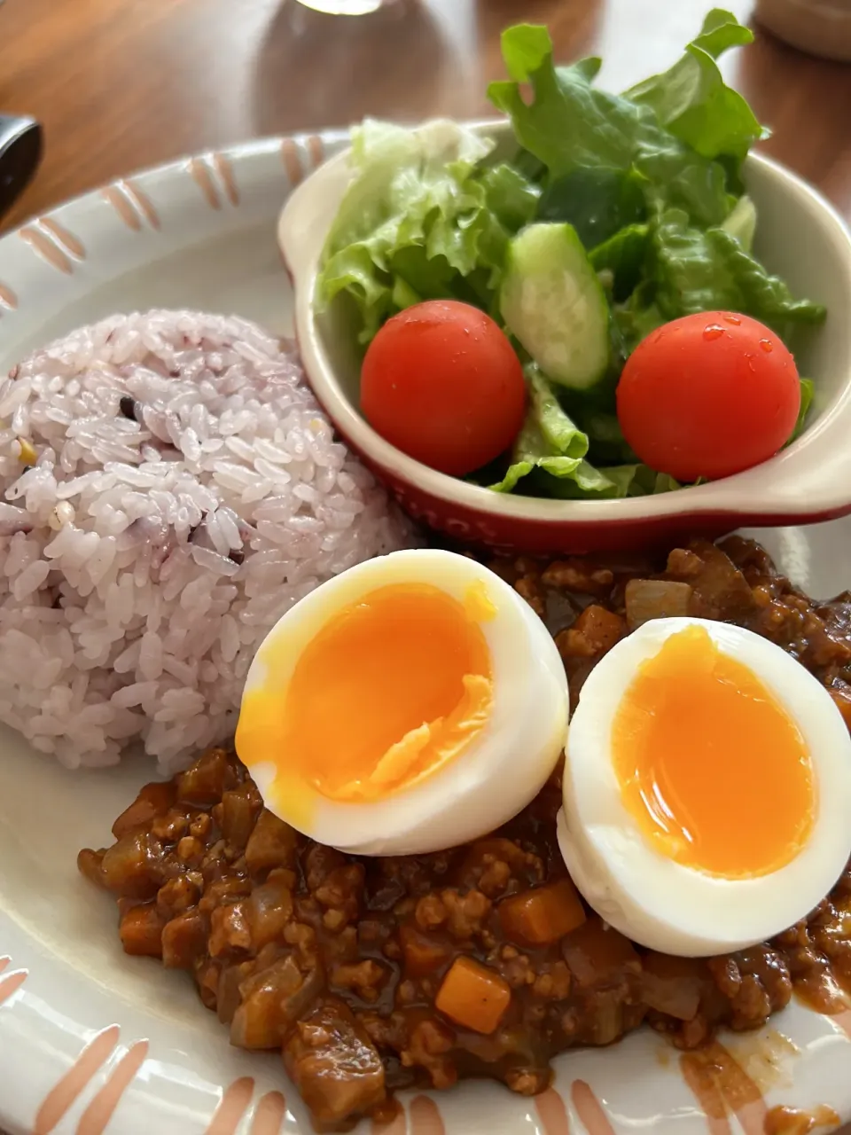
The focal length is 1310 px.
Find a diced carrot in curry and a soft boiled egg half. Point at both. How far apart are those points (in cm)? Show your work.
Diced carrot in curry: pixel (542, 914), depth ~ 19.4 cm
Soft boiled egg half: pixel (404, 706), depth ~ 19.8 cm
Difference in the image plane ~ 3.7 cm
Depth difference = 19.8 - 19.4 = 0.4 cm
Total distance = sqrt(difference in the image plane**2 + depth difference**2) = sqrt(3.7**2 + 0.4**2) = 3.7 cm
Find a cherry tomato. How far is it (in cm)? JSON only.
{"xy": [708, 395], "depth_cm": 22.0}
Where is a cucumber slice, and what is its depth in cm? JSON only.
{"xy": [556, 304], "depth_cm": 24.0}
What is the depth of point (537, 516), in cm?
22.3
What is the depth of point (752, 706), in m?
0.194
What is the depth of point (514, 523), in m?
0.225
